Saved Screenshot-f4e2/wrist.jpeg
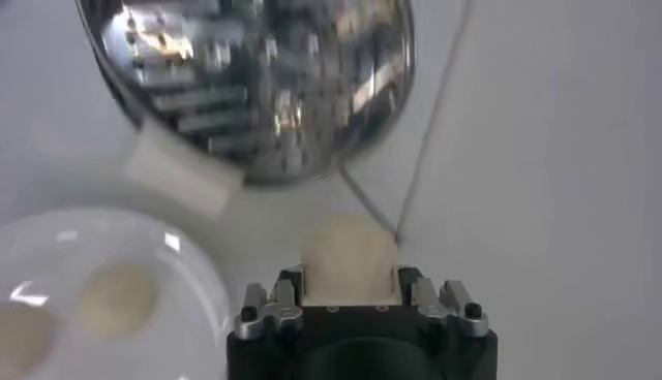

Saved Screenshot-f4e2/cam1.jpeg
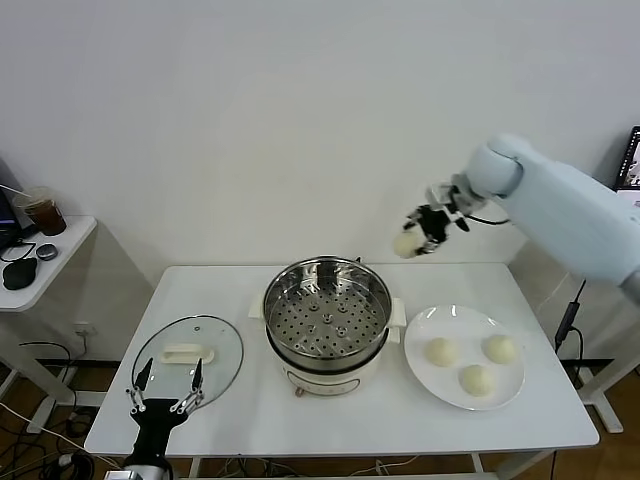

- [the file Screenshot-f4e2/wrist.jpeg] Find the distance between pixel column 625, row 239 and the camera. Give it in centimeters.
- About 88.0 cm
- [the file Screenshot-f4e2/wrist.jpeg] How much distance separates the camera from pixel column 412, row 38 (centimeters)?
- About 37.1 cm
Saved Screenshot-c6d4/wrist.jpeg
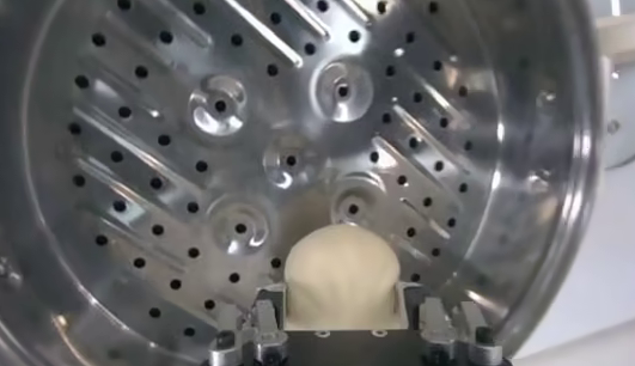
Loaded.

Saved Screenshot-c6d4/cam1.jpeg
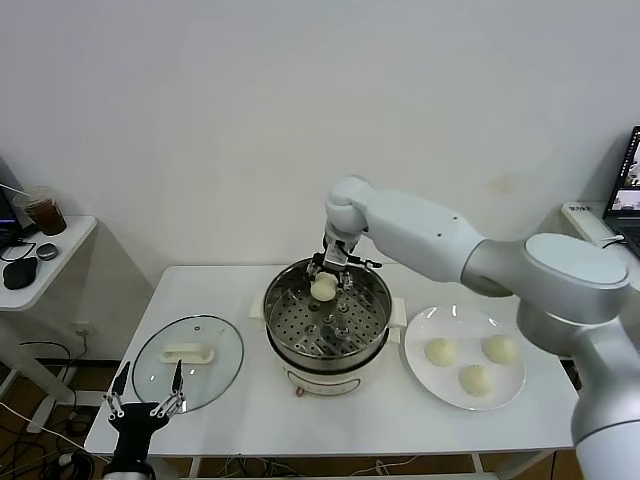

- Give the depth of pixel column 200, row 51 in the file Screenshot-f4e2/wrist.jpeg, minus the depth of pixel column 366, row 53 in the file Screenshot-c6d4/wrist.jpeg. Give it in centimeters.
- 8.8 cm
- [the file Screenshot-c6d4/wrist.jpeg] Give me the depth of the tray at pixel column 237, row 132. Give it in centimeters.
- About 23.3 cm
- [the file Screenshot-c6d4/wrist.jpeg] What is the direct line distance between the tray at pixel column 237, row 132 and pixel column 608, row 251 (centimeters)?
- About 49.5 cm
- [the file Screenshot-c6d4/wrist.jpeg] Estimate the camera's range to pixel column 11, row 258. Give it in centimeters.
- About 18.5 cm
